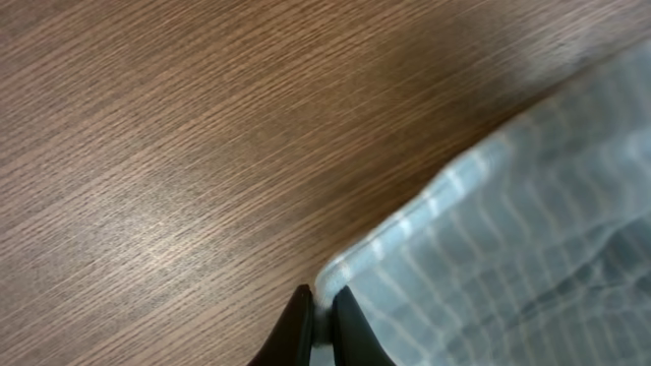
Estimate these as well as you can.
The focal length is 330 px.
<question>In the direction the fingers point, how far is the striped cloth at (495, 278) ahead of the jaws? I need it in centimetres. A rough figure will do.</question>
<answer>Roughly 4 centimetres ahead of the tips.</answer>
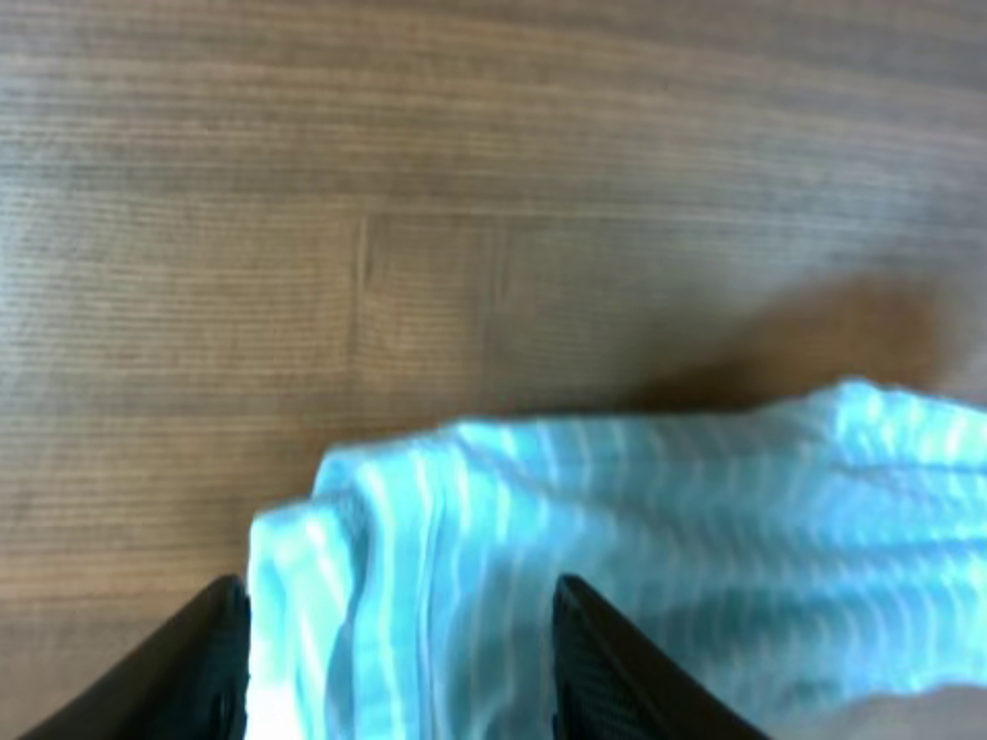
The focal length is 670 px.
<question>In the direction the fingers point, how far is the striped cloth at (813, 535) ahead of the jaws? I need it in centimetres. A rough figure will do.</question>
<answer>Roughly 9 centimetres ahead of the tips.</answer>
